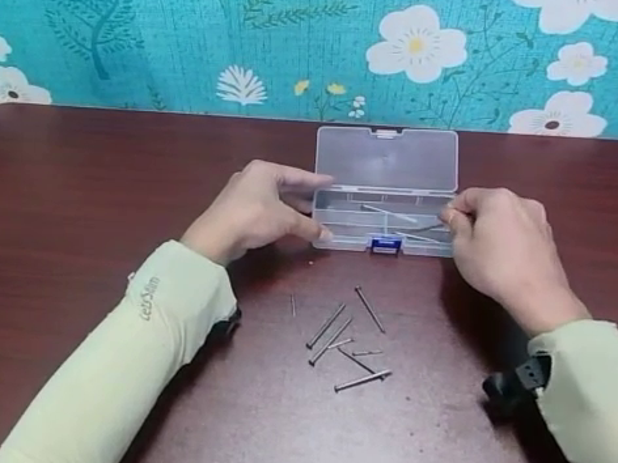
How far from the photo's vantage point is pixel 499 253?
469 millimetres

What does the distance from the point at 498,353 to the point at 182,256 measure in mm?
271

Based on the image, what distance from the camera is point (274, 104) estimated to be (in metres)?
0.693

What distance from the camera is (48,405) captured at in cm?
39.6

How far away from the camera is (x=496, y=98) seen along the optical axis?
2.146 ft

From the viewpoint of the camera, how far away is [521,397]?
0.466 metres

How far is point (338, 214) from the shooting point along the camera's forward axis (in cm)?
61.6

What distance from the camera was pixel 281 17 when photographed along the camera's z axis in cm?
58.0

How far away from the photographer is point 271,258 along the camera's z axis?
0.596 metres

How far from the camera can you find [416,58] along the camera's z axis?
61.4 centimetres

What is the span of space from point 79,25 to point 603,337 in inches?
22.10

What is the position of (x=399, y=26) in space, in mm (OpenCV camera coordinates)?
(87, -219, 582)

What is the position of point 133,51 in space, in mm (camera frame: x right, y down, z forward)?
(-192, -218, 640)

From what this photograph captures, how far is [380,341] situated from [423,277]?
8.1 centimetres

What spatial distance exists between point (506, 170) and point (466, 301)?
195 millimetres

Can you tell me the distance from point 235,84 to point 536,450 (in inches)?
18.08

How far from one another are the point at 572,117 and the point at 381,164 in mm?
220

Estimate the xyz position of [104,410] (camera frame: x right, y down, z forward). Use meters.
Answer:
(-0.130, 0.124, 0.402)
